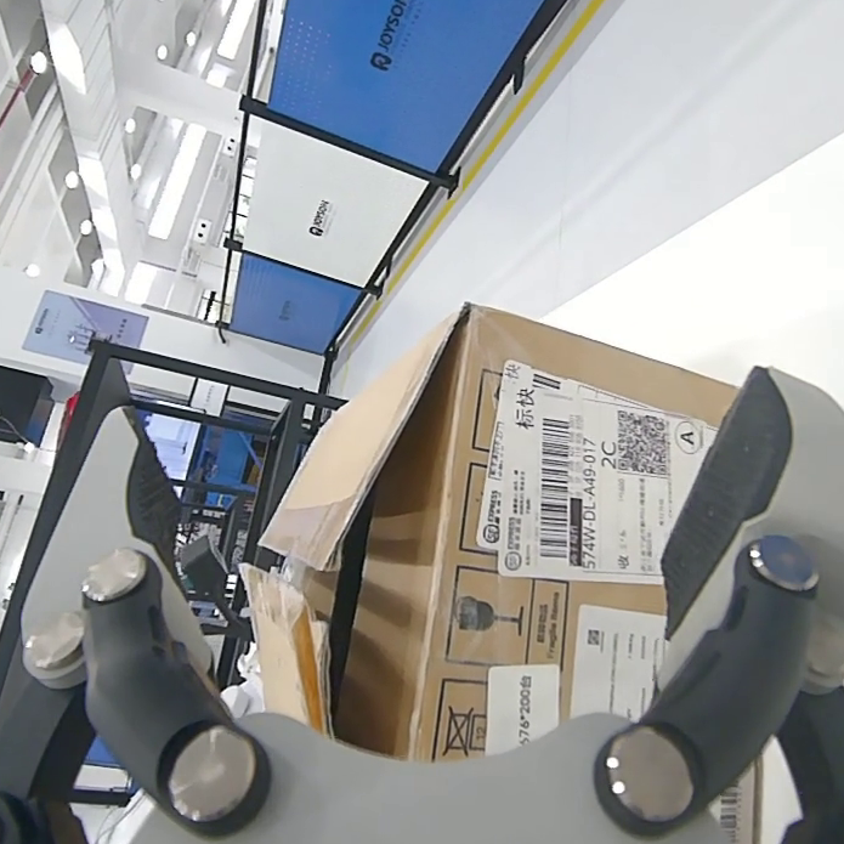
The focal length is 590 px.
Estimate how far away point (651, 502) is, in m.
0.249
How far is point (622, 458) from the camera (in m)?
0.248
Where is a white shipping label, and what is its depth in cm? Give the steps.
Position in the image: (594, 483)
Edges: (553, 578), (610, 395)
Apparent size = √((610 - 553)² + (578 - 395)²) = 192 px
True size ≈ 7.7 cm
Depth = focal length · true size / apparent size = 590 · 7.7 / 192 = 23.7 cm
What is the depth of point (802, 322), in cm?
28.3
